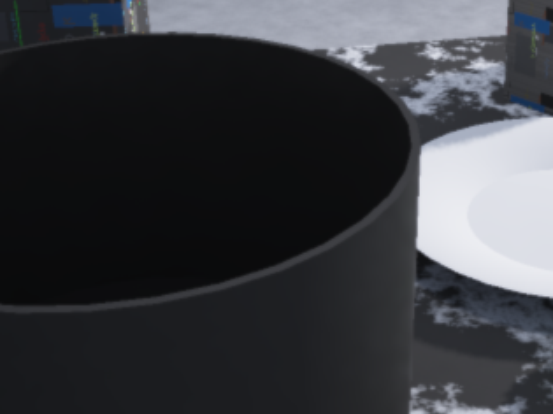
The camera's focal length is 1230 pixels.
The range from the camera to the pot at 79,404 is 13.0 inches.
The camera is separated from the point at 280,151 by 19.5 inches.
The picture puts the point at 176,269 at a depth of 21.1 inches.
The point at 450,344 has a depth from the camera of 19.4 inches.
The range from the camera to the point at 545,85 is 26.5 inches.
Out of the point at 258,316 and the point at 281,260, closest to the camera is the point at 258,316.
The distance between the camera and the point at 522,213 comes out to 22.7 inches.
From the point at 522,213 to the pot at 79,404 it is 11.8 inches.
